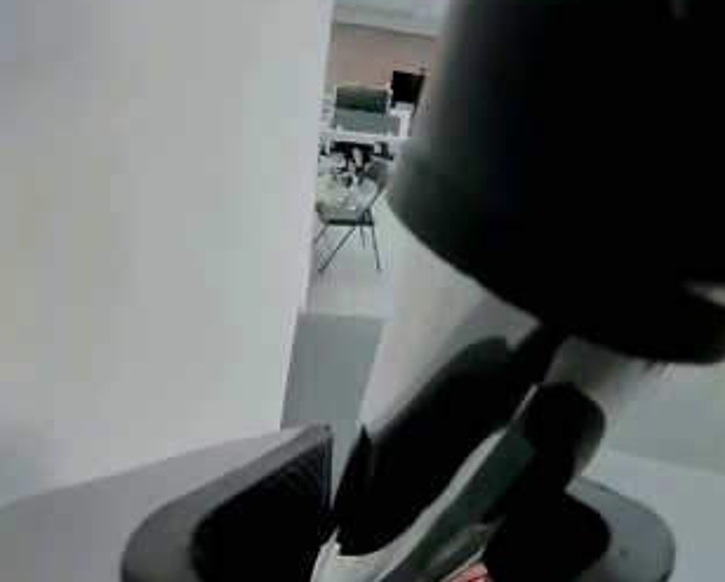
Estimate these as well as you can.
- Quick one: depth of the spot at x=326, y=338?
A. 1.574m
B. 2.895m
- A.
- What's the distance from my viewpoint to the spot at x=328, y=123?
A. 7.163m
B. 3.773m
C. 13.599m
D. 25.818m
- B.
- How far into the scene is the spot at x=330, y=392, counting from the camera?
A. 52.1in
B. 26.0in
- A.
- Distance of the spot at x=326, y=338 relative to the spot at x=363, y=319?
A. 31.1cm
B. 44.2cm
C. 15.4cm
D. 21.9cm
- D.
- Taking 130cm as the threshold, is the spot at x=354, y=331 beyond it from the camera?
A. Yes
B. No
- A.
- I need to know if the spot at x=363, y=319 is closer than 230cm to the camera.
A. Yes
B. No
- A.
